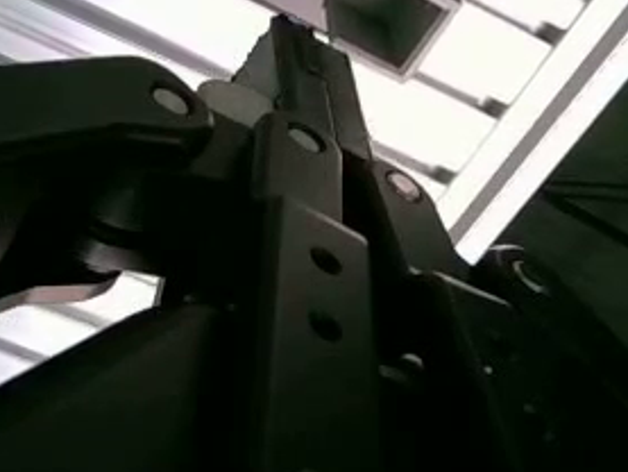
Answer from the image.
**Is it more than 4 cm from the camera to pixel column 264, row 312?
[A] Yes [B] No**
[A]

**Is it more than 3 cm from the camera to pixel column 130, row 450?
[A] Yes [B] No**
[A]

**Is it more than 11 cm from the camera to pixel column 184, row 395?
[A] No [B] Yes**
[A]

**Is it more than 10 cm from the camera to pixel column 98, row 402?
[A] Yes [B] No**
[B]

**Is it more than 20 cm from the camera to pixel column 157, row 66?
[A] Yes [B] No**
[B]

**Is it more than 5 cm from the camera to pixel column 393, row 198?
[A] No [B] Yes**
[B]

